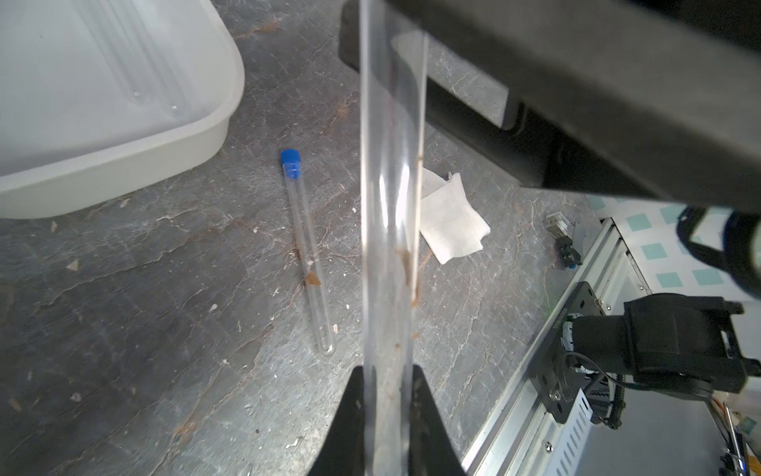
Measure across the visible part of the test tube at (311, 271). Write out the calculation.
True size: about 16.1 cm
Endpoints: (288, 149), (327, 355)
Size in pixels = sqrt((327 - 288)^2 + (355 - 149)^2) = 210 px
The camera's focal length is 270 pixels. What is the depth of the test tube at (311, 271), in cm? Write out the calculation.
Depth = focal length * true size / size in pixels = 270 * 16.1 / 210 = 20.7 cm
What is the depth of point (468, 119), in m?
0.086
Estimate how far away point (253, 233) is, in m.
0.205
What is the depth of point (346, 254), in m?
0.238
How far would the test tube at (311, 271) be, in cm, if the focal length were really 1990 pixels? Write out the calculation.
Depth = focal length * true size / size in pixels = 1990 * 16.1 / 210 = 152.6 cm
